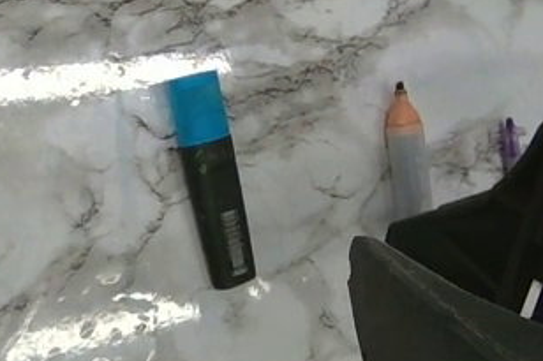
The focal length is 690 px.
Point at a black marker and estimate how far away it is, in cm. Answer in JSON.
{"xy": [207, 154], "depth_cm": 32.5}
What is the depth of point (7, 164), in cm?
29.6
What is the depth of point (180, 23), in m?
0.337
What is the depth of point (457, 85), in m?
0.431
